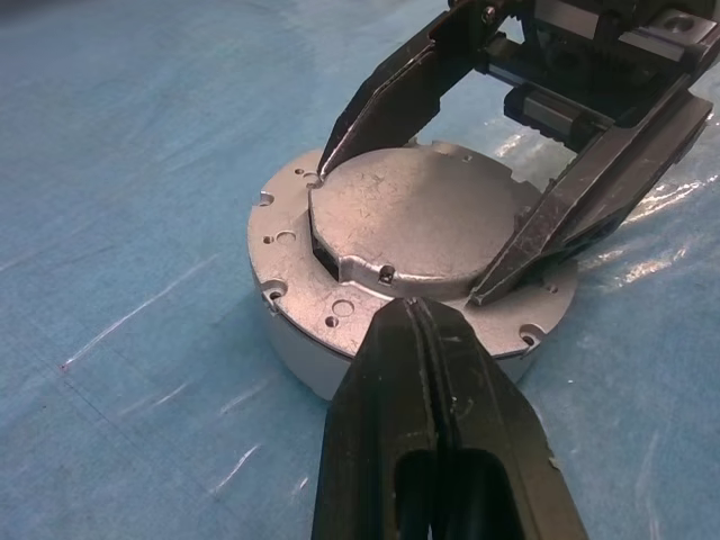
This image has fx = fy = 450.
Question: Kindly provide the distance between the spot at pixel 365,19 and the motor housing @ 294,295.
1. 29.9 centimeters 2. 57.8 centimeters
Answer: 1. 29.9 centimeters

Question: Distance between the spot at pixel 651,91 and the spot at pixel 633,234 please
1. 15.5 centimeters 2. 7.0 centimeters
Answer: 2. 7.0 centimeters

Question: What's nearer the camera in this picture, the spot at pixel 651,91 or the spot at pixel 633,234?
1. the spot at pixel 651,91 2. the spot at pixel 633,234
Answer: 1. the spot at pixel 651,91

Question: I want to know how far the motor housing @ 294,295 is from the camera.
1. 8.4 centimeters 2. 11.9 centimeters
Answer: 2. 11.9 centimeters

